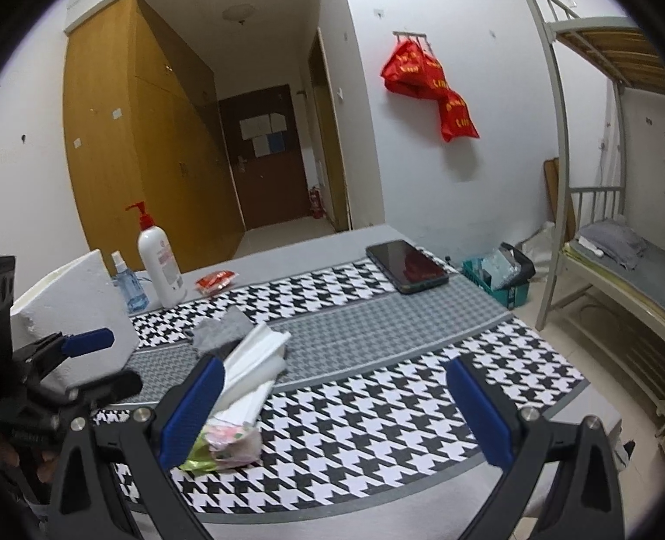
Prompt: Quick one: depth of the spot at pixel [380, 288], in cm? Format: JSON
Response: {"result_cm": 36.9}

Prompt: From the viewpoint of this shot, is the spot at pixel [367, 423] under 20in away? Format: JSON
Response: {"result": true}

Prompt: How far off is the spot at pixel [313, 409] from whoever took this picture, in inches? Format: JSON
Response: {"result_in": 8.2}

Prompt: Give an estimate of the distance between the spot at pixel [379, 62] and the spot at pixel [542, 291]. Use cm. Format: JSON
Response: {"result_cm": 168.2}

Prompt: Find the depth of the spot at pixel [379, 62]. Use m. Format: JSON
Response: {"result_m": 1.040}

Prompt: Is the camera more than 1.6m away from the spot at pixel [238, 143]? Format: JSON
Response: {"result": true}

